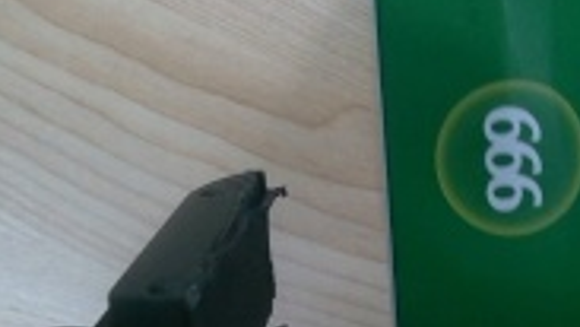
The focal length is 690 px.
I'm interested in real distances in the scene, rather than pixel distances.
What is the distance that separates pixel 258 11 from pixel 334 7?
0.90 inches

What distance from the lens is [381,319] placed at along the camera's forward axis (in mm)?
223

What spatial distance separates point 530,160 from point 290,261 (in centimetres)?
15.3

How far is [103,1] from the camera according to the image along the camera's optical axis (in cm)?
22.1

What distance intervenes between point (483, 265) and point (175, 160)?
15.7 centimetres

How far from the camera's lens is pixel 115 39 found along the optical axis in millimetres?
222

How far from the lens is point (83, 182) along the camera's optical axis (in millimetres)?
231

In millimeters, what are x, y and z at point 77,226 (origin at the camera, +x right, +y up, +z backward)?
(-66, -20, -234)

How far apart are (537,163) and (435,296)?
0.02m

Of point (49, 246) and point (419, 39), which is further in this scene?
point (49, 246)

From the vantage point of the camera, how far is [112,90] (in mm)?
225

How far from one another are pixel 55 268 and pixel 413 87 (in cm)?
18.6

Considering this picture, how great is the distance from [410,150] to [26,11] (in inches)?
6.98

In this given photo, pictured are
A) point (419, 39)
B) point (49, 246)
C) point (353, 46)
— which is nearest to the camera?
point (419, 39)

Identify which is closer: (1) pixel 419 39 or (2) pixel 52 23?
(1) pixel 419 39

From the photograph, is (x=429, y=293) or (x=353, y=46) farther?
(x=353, y=46)

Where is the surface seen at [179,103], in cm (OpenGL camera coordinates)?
(-3.3, 1.8, -22.2)

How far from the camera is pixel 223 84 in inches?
8.61

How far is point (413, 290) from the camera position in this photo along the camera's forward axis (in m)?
0.08

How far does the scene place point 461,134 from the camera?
7.9cm

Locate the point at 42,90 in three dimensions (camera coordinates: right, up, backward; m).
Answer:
(-0.075, 0.022, -0.228)

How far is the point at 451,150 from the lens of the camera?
0.260ft

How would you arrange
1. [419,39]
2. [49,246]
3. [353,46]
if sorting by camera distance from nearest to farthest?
[419,39] < [353,46] < [49,246]
